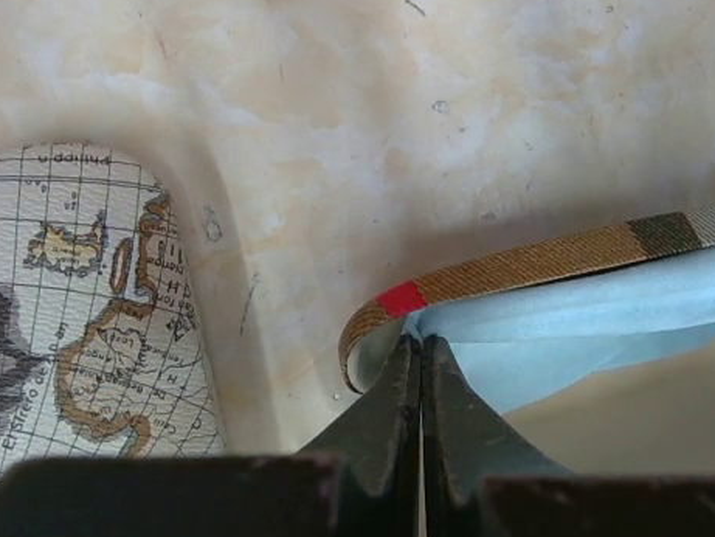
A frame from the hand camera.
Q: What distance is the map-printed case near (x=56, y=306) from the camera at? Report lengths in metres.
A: 0.145 metres from the camera.
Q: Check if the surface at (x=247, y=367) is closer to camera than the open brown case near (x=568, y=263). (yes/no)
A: No
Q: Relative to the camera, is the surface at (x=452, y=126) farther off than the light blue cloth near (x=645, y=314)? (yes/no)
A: Yes
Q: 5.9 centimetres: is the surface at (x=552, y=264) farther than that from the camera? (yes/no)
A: Yes
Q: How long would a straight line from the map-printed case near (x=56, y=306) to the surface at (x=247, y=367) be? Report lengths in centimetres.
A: It's about 6.0 centimetres.
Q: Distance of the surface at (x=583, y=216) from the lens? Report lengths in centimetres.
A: It's 19.9 centimetres away.
